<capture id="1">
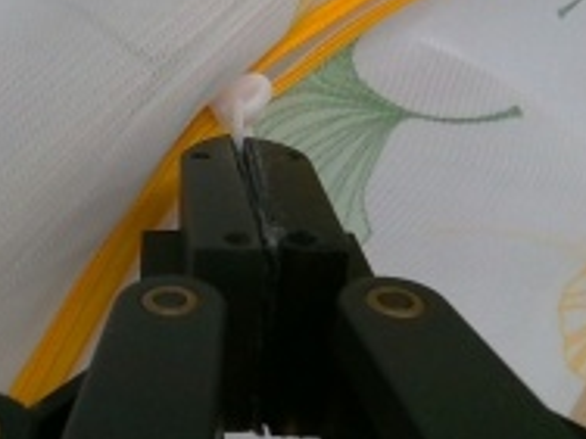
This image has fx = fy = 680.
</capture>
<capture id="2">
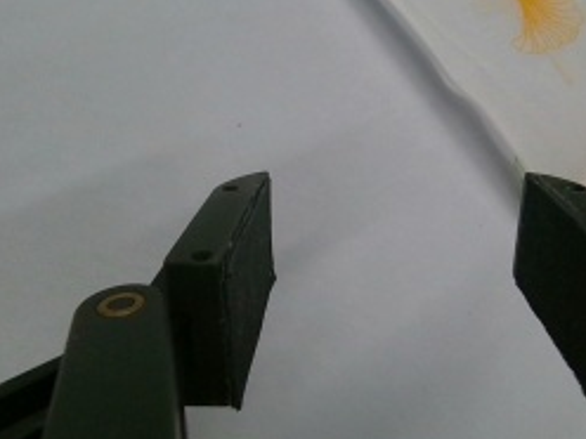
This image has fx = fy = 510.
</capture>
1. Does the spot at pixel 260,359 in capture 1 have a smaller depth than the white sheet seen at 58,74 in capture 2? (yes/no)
Yes.
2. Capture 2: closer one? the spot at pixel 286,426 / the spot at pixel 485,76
The spot at pixel 286,426.
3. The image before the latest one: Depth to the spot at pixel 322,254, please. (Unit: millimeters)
82 millimetres.
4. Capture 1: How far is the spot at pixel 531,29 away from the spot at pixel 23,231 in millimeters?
155 millimetres.
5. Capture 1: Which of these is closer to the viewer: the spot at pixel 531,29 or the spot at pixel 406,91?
The spot at pixel 406,91.
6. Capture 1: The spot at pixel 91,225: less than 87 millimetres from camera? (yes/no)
No.
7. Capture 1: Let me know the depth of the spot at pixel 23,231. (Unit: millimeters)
99 millimetres.
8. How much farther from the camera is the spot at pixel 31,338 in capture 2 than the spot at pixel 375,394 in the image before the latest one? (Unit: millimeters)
64 millimetres.
